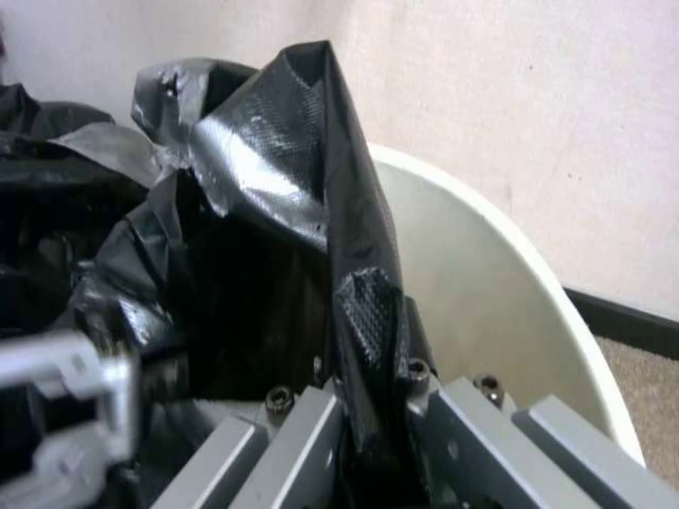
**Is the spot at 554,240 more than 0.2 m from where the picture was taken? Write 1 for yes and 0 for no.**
1

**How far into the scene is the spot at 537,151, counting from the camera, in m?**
About 0.390 m from the camera.

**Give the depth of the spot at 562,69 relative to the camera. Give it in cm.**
The spot at 562,69 sits about 34.0 cm away.

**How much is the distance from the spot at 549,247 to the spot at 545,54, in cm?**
Best guess: 19.7 cm.

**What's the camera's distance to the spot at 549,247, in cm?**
Maybe 45.2 cm.

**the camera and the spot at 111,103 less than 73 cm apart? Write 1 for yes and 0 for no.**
1

